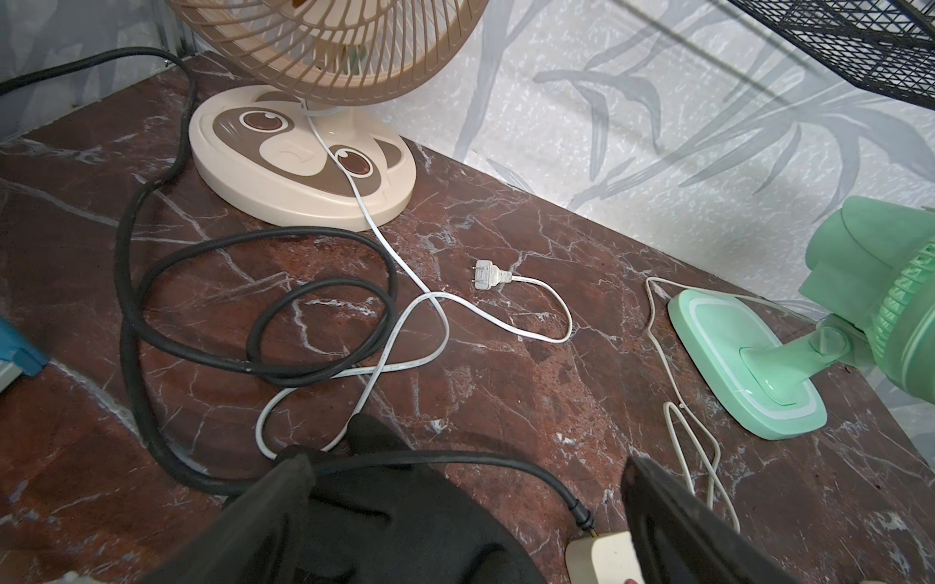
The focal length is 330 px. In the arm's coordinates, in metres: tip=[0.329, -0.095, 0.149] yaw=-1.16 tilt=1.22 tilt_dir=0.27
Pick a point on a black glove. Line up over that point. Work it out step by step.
Black glove: pixel (397, 526)
Going straight down, the gripper lands at: (383, 536)
Offset right in the picture ~ 0.008 m
Offset up in the picture ~ 0.005 m
Picture right, in the arm's axes = (cos(yaw), sin(yaw)) = (cos(-1.16), sin(-1.16)) = (0.399, -0.917)
Picture up, in the arm's axes = (-sin(yaw), cos(yaw)) = (0.917, 0.399)
Move = offset right * picture right + offset up * picture up = 0.008 * (0.399, -0.917) + 0.005 * (0.917, 0.399) = (0.008, -0.005) m
New position = tip + move = (0.329, -0.095) + (0.008, -0.005) = (0.337, -0.100) m
Distance to move = sqrt(0.008**2 + (-0.005)**2) = 0.009 m
Lined up already (within 0.02 m)? 0.009 < 0.02, so yes
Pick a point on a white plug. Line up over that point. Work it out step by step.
White plug: pixel (488, 274)
Going straight down, the gripper lands at: (383, 536)
Offset right in the picture ~ 0.071 m
Offset up in the picture ~ 0.209 m
Picture right, in the arm's axes = (cos(yaw), sin(yaw)) = (cos(-1.16), sin(-1.16)) = (0.399, -0.917)
Picture up, in the arm's axes = (-sin(yaw), cos(yaw)) = (0.917, 0.399)
Move = offset right * picture right + offset up * picture up = 0.071 * (0.399, -0.917) + 0.209 * (0.917, 0.399) = (0.220, 0.018) m
New position = tip + move = (0.329, -0.095) + (0.220, 0.018) = (0.549, -0.077) m
Distance to move = sqrt(0.220**2 + 0.018**2) = 0.221 m
Lined up already (within 0.02 m)? 0.221 >= 0.02, so no
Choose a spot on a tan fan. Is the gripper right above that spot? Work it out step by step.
Tan fan: pixel (336, 53)
Going straight down, the gripper lands at: (383, 536)
Offset right in the picture ~ -0.099 m
Offset up in the picture ~ 0.247 m
Picture right, in the arm's axes = (cos(yaw), sin(yaw)) = (cos(-1.16), sin(-1.16)) = (0.399, -0.917)
Picture up, in the arm's axes = (-sin(yaw), cos(yaw)) = (0.917, 0.399)
Move = offset right * picture right + offset up * picture up = -0.099 * (0.399, -0.917) + 0.247 * (0.917, 0.399) = (0.187, 0.189) m
New position = tip + move = (0.329, -0.095) + (0.187, 0.189) = (0.516, 0.094) m
Distance to move = sqrt(0.187**2 + 0.189**2) = 0.266 m
Lined up (within 0.02 m)? 0.266 >= 0.02, so no
